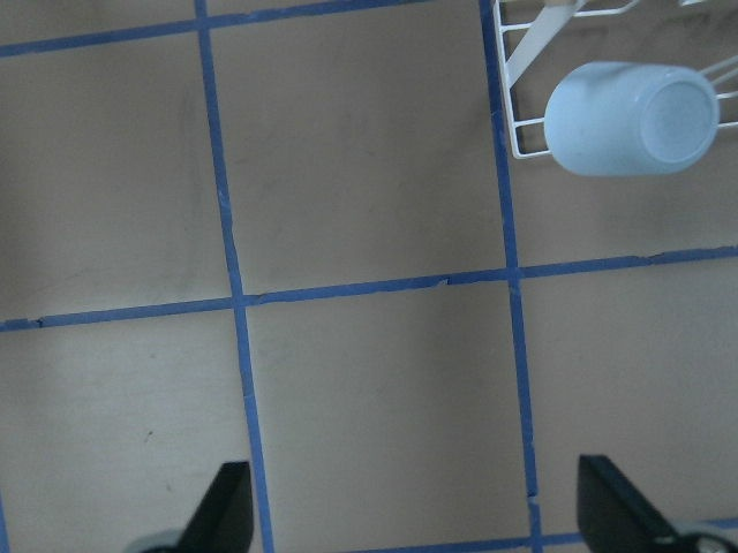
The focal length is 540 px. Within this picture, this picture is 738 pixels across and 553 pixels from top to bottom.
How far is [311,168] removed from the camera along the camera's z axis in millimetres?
452

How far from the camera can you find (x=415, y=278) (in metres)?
0.458

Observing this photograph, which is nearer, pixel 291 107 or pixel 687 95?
pixel 687 95

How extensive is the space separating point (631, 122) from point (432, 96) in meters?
0.187

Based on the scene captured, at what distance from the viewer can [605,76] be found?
0.319m

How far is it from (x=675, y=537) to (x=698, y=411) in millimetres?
424

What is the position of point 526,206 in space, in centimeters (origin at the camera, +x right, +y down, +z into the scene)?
(13.1, -6.0, 44.9)

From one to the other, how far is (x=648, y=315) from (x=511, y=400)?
13.7cm

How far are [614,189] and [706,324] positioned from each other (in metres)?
0.141

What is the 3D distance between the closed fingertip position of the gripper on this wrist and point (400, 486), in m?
0.342

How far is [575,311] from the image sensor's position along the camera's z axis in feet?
1.501

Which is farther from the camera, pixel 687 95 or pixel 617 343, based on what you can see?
pixel 617 343

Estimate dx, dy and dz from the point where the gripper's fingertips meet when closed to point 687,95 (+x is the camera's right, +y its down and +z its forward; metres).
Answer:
(0.159, -0.157, 0.127)

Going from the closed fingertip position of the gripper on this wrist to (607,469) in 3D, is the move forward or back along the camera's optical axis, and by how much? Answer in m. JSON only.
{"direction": "back", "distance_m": 0.028}

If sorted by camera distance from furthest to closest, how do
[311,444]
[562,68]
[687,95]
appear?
1. [311,444]
2. [562,68]
3. [687,95]

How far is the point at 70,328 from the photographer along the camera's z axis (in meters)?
0.472

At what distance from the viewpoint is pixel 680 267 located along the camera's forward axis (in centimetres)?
45.0

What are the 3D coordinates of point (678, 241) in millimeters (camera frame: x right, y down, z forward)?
(259, -31, 449)

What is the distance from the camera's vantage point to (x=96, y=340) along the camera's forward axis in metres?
0.472

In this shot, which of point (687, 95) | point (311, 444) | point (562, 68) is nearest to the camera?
point (687, 95)

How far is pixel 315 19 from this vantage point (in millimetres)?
441

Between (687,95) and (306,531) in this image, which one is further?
(306,531)

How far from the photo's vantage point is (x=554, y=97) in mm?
362

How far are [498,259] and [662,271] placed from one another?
0.452ft

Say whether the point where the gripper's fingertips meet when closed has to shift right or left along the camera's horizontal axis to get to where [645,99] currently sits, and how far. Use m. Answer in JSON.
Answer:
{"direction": "right", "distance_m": 0.136}

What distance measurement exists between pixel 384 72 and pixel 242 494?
0.384 meters

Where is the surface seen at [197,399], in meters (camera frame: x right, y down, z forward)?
(-0.153, 0.107, 0.474)
